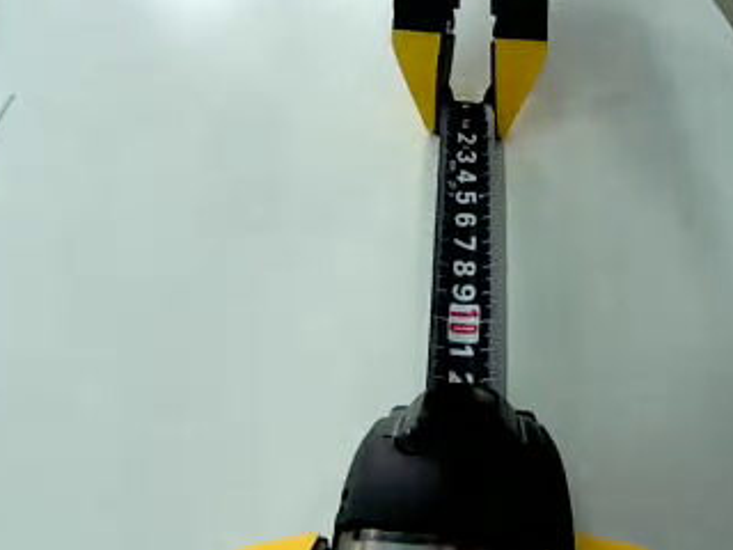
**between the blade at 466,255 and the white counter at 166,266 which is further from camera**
The white counter.

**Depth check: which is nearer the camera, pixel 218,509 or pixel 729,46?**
Pixel 218,509.

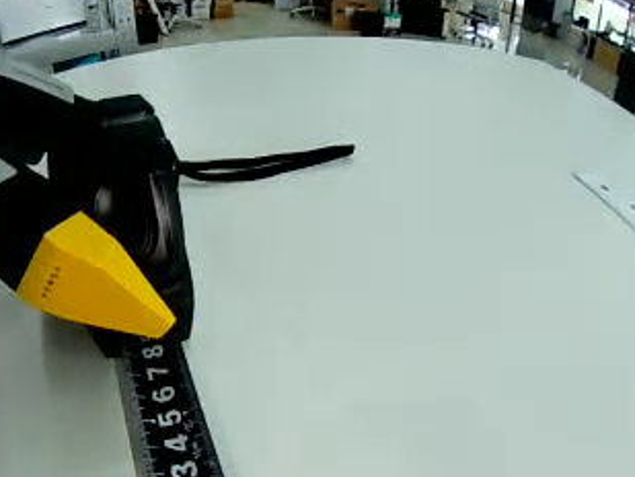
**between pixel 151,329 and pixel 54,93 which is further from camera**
Pixel 54,93.

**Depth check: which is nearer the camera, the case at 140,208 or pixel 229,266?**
The case at 140,208.

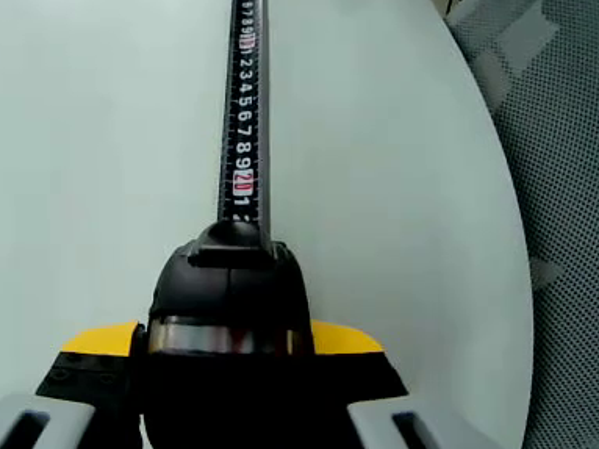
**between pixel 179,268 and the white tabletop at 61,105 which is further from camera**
The white tabletop at 61,105.

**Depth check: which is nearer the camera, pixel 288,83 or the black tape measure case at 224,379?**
The black tape measure case at 224,379.

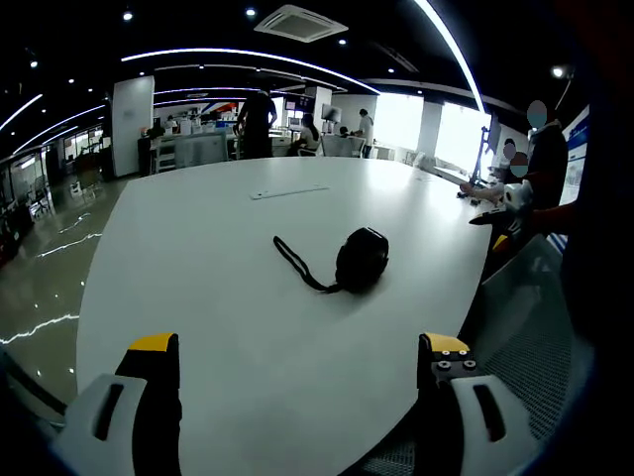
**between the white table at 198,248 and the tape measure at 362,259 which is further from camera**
The white table.

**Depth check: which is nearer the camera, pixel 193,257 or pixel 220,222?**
Pixel 193,257.

